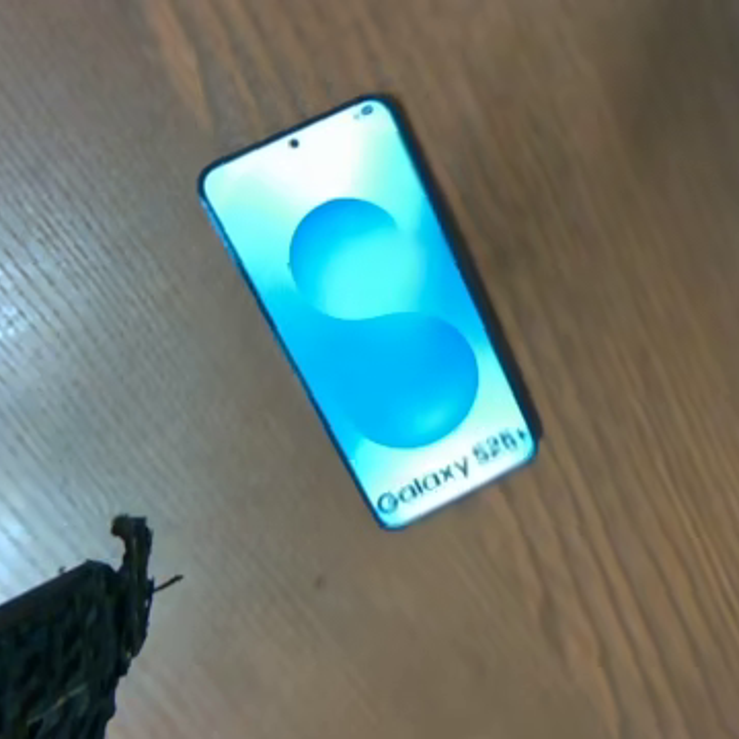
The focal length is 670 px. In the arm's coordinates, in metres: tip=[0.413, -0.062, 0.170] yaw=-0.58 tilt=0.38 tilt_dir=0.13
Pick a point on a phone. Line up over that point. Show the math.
Phone: pixel (323, 202)
Spot straight below the gripper: (327, 364)
Gap right in the image: about 0.000 m
Gap up in the image: about 0.060 m
Image right, in the arm's axes = (cos(yaw), sin(yaw)) = (cos(-0.58), sin(-0.58)) = (0.836, -0.548)
Image up, in the arm's axes = (-sin(yaw), cos(yaw)) = (0.548, 0.836)
Move = gap right * image right + gap up * image up = 0.000 * (0.836, -0.548) + 0.060 * (0.548, 0.836) = (0.033, 0.050) m
Target = tip + move = (0.413, -0.062) + (0.033, 0.050) = (0.446, -0.012) m
Distance to move = sqrt(0.033^2 + 0.050^2) = 0.060 m
Lined up before moving (within 0.02 m)? 0.060 >= 0.02, so no
